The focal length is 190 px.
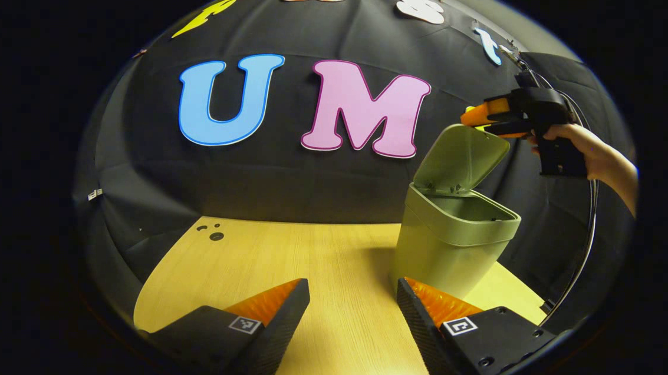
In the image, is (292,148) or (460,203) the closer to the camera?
(460,203)

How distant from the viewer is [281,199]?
0.593 meters

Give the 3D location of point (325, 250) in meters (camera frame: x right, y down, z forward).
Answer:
(-0.028, 0.214, 0.538)

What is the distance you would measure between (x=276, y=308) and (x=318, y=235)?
53.2cm

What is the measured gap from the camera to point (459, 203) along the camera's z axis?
0.405 meters

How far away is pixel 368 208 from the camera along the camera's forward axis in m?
0.645

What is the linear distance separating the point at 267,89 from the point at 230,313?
522 mm

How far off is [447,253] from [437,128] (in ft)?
1.500

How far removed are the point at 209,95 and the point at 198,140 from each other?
15.2 cm

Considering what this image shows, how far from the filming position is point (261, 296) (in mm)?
103

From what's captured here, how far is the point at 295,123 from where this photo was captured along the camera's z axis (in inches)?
18.93

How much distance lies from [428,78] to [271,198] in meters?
0.664

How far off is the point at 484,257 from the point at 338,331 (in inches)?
13.08

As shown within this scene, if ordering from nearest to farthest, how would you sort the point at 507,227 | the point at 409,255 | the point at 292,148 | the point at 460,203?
the point at 507,227 → the point at 409,255 → the point at 460,203 → the point at 292,148

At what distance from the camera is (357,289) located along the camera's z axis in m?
0.393

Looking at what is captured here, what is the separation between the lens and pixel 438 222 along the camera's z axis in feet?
0.843

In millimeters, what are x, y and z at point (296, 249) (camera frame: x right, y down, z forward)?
(-114, 209, 528)

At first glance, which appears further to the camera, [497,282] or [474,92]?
[474,92]

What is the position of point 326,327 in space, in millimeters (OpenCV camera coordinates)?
(-23, 313, 278)

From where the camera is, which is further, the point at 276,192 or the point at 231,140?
the point at 276,192

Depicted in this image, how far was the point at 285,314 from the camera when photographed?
0.084 meters

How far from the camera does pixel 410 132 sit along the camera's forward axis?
1.703ft

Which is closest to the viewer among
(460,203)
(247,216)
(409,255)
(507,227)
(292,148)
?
(507,227)
